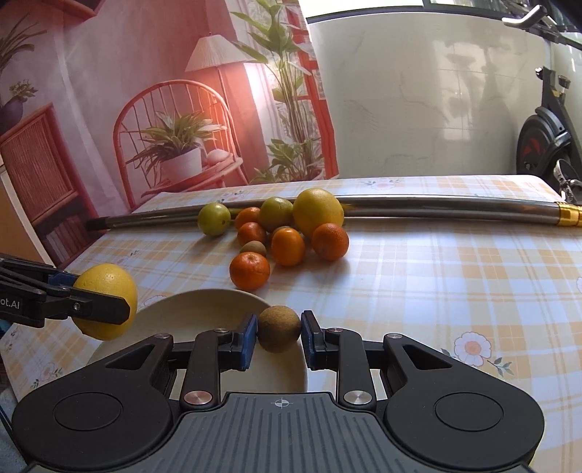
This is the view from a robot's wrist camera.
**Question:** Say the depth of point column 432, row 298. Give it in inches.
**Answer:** approx. 7.9in

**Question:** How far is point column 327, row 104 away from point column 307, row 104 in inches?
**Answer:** approx. 5.2in

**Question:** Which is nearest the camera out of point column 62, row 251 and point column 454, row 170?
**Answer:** point column 62, row 251

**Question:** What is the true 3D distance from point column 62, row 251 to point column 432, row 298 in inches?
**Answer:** approx. 34.9in

